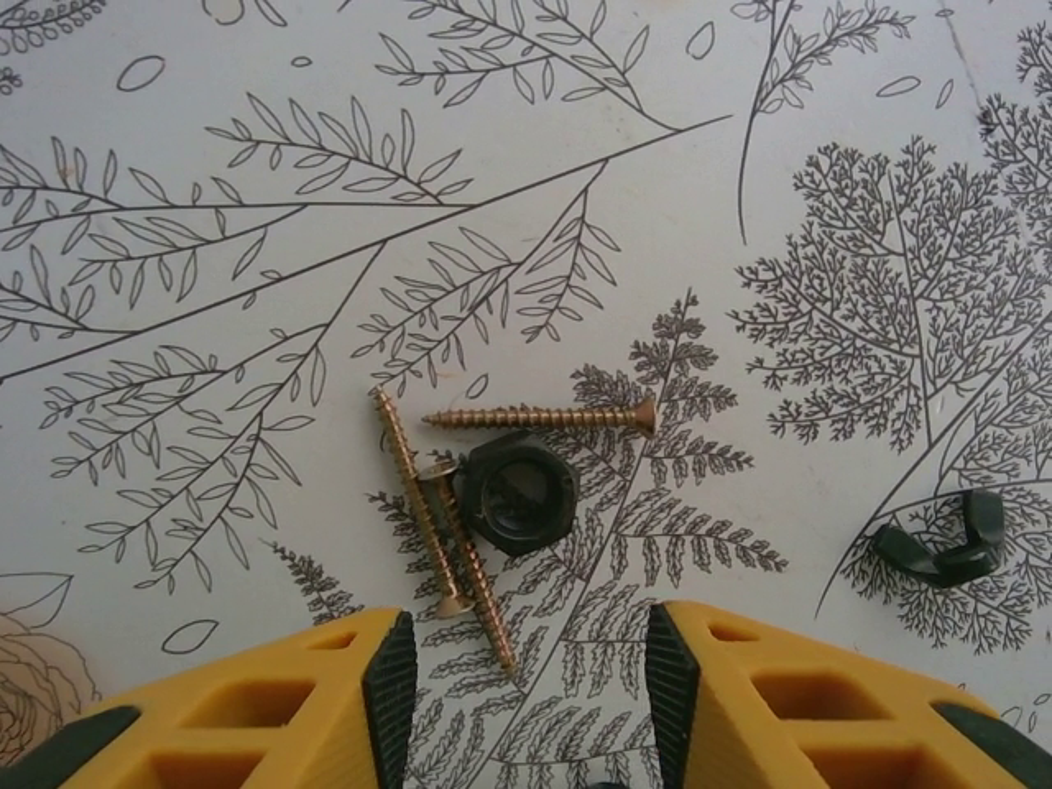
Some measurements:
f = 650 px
Operator: Tell me the move, in the camera's own directions (left/right, up/down, forward/back), that brings the black nut located at (516,485) to where the brass screw located at (454,604) is. [cm] Positive means right and down and forward.
Robot: (-1.0, 2.0, 0.1)
Operator: Does the black nut measure wider than 3 cm?
Robot: No
